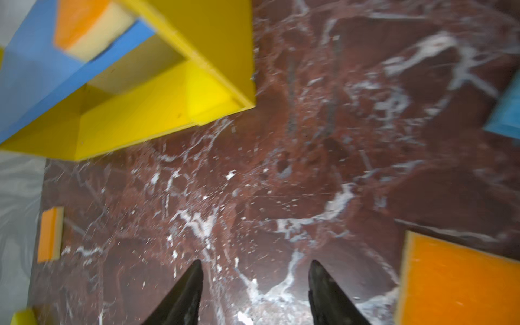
Which side of the yellow sponge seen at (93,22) do I put my fingers on to slide it closer to the gripper, right or left, in the camera view?
left
Would a gripper starting at the right edge of the image have more or less risk of hitting the yellow sponge than one at the left edge?
less
Of the two sideways gaps around the blue board seen at (40,75), is the gap to the left border the larger one?
no
